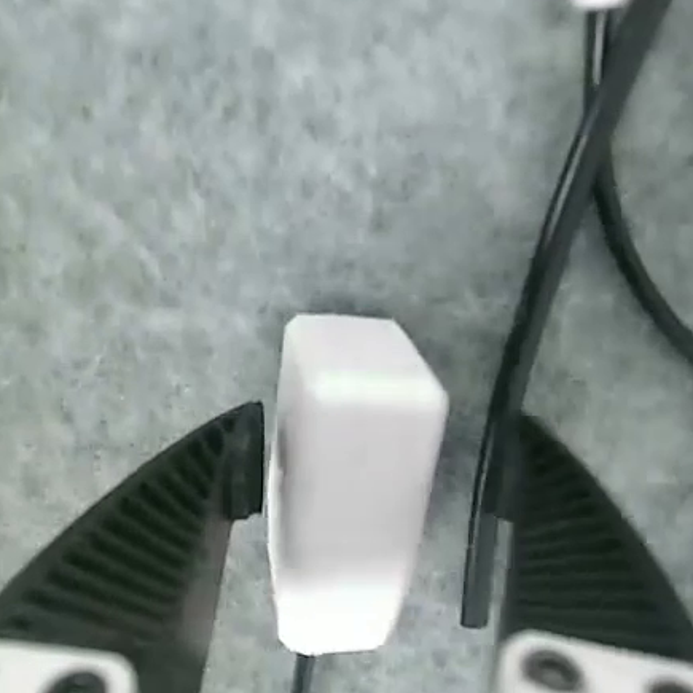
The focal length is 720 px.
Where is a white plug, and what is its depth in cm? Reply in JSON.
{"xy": [356, 472], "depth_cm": 11.4}
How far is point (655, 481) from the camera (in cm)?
14.5
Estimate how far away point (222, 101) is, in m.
0.125
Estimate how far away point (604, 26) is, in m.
0.118
